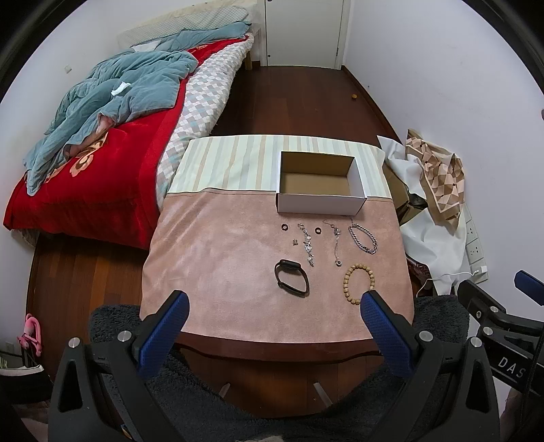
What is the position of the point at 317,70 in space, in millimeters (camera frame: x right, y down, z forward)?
(499, -1820, 1818)

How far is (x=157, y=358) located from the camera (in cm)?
6.8

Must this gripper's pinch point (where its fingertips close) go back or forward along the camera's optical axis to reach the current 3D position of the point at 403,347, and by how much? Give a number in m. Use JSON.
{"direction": "back", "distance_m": 0.068}

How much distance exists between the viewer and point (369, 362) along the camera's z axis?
67.5 cm

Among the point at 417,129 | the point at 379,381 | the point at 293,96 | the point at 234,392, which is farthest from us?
the point at 293,96

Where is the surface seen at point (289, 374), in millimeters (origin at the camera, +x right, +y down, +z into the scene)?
(64, 556, 667)

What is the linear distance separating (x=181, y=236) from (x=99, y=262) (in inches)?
34.34

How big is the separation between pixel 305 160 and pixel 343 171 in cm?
10.3

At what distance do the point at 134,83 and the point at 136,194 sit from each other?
60.3 centimetres

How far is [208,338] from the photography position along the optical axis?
0.336 meters

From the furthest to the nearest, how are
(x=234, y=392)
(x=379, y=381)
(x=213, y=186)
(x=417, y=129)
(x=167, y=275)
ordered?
(x=417, y=129) > (x=234, y=392) > (x=213, y=186) > (x=167, y=275) > (x=379, y=381)

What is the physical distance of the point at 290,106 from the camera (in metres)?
1.407

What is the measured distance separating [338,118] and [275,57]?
128.6cm

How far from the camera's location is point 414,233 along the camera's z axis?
2.519ft

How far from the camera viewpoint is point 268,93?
59.42 inches

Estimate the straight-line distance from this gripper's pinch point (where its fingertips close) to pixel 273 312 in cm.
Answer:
25.9

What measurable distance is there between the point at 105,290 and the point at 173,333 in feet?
3.596

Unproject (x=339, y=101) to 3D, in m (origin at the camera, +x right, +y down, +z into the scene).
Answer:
(0.563, -1.098, 1.468)

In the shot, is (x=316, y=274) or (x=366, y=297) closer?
(x=366, y=297)

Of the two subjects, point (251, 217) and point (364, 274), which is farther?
point (251, 217)

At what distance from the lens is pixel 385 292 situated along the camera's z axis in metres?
0.373

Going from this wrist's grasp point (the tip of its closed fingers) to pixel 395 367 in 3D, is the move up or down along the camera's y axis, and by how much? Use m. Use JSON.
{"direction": "down", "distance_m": 0.025}

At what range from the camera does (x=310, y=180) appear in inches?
19.40

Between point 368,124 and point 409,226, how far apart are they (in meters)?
0.965

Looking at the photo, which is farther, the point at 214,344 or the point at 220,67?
the point at 220,67

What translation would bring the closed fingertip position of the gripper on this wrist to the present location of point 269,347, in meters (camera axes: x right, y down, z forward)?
(-0.007, 0.174, 0.202)

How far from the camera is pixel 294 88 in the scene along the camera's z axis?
1564mm
